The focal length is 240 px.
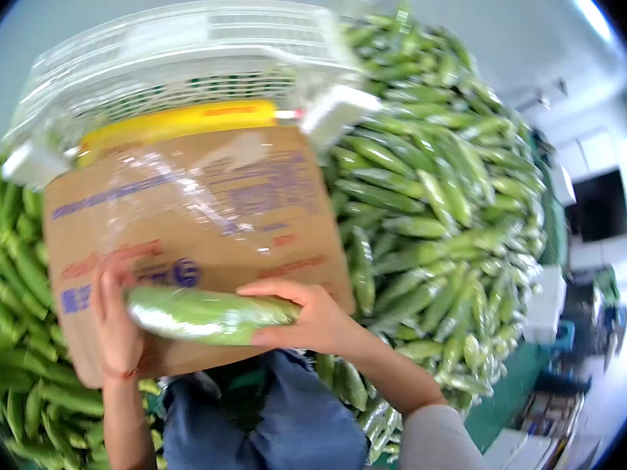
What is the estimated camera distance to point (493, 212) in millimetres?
609

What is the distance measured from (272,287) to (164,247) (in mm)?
170

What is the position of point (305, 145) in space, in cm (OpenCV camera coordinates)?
(-1.3, -14.9, 38.4)

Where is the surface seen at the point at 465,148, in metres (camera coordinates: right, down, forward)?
(0.479, -0.270, 0.617)

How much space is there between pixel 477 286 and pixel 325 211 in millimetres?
573

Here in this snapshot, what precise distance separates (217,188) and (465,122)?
0.766 m

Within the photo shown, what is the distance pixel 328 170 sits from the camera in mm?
678

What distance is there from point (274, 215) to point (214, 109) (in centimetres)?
24.3

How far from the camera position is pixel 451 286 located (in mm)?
619

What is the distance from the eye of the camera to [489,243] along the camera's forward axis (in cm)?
63.0

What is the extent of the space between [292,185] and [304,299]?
0.199 metres

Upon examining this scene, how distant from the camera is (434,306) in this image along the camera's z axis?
61.6 centimetres

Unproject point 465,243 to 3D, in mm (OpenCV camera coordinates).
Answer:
(468, 25, 641)

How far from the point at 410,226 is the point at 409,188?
0.111 meters

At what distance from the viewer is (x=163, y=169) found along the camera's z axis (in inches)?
11.46

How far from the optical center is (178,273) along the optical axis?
28.4cm

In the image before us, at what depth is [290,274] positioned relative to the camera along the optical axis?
346 millimetres

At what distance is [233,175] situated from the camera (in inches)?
13.15
